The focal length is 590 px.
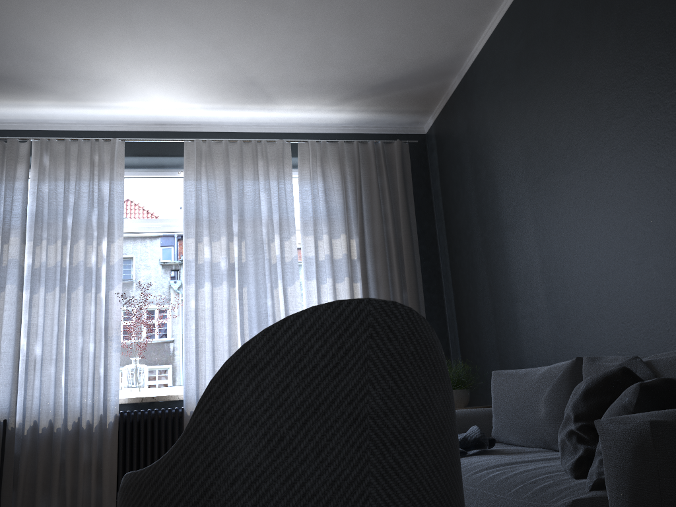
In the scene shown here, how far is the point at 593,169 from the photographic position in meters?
2.77

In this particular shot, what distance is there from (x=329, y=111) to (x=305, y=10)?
4.10 feet

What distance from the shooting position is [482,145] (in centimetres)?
400

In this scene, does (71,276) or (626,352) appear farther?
(71,276)

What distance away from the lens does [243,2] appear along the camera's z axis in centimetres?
343

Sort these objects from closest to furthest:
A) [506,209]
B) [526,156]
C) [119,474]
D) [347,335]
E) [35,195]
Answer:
[347,335] → [526,156] → [506,209] → [119,474] → [35,195]

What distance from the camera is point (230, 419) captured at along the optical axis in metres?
0.85

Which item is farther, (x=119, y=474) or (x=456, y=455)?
(x=119, y=474)

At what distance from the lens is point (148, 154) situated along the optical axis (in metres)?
4.70

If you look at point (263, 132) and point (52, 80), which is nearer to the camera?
point (52, 80)

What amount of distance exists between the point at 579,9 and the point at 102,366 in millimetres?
3653

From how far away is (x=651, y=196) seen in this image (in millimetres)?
2391

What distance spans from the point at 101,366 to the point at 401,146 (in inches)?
112

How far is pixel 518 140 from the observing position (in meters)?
3.49

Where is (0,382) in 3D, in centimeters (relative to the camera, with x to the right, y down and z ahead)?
(-230, 81, 398)

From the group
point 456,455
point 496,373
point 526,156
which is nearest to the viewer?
point 456,455

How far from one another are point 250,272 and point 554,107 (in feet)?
7.91

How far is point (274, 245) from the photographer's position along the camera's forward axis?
444 cm

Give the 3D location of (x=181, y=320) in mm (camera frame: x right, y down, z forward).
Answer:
(-1239, 455, 4624)

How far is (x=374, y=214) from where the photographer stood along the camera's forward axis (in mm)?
4678

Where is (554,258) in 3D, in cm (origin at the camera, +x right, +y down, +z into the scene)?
(116, -2, 313)

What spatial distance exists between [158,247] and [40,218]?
88cm

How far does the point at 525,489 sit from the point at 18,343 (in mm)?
3576
